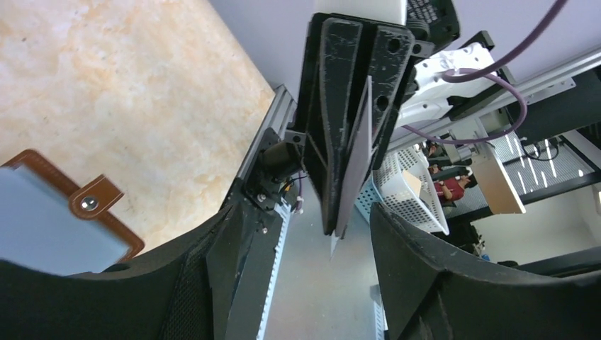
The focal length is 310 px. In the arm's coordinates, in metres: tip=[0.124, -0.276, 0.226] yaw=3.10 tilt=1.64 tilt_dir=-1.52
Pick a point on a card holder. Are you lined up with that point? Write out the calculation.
Card holder: at (93, 198)
Going straight down, the gripper lands at: (82, 313)
Gap right in the image ~ -0.054 m, after correcting for the viewing angle (in raw pixels, the point is right of the landing spot)
Gap up in the image ~ 0.040 m
Image right, in the arm's axes = (cos(yaw), sin(yaw)) = (cos(3.10), sin(3.10)) = (-0.999, 0.042)
Image up, in the arm's axes = (-sin(yaw), cos(yaw)) = (-0.042, -0.999)
Move = gap right * image right + gap up * image up = -0.054 * (-0.999, 0.042) + 0.040 * (-0.042, -0.999) = (0.052, -0.042) m
New position = tip + move = (0.124, -0.276) + (0.052, -0.042) = (0.176, -0.318) m
Length of the move = sqrt(0.052**2 + (-0.042)**2) = 0.067 m
Lined up (within 0.02 m)? 0.067 >= 0.02, so no
